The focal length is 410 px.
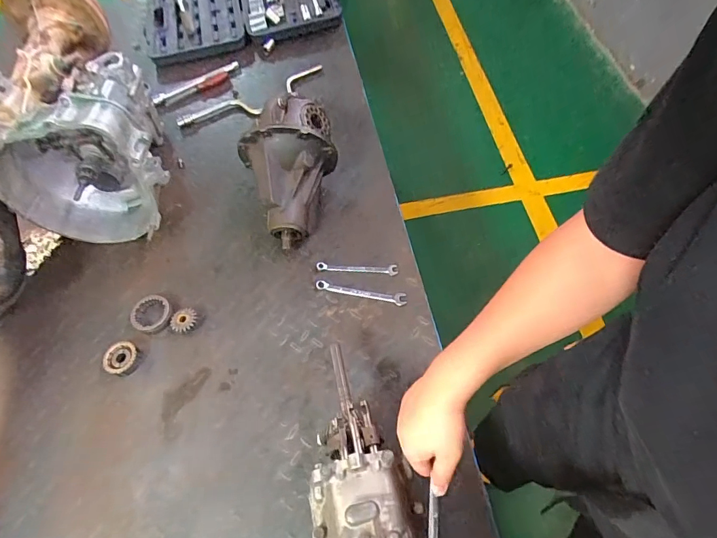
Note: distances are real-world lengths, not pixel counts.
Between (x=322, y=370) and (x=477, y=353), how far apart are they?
1.133ft

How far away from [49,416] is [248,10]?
119.8 centimetres

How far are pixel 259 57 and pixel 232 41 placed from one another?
11.1 cm

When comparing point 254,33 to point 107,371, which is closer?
point 107,371

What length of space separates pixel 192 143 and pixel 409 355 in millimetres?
748

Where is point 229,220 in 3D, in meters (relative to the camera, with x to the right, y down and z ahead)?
(-0.277, -0.105, 0.885)

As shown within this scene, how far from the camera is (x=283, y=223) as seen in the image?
775 mm

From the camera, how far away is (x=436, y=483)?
1.508 feet

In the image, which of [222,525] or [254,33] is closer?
[222,525]

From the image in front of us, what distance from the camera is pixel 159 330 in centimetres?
75.6

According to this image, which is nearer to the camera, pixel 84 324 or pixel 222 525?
pixel 222 525

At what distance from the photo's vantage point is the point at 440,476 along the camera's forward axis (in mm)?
453

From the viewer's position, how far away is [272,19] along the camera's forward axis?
121.6 cm

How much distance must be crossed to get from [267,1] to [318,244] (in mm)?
951

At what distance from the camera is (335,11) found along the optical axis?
1.25m

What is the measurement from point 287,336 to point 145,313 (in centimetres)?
27.6

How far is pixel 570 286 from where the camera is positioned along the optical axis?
38.4 cm

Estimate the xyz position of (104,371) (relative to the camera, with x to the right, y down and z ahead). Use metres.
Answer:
(-0.448, 0.180, 0.722)

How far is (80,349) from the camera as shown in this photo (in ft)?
2.48

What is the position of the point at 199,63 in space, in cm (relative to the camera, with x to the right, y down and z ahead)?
(-45.7, -58.9, 117.7)

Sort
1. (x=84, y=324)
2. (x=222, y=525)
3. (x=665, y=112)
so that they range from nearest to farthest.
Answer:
(x=665, y=112), (x=222, y=525), (x=84, y=324)

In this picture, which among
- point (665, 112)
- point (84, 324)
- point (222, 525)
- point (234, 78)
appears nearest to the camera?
point (665, 112)

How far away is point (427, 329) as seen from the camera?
722mm
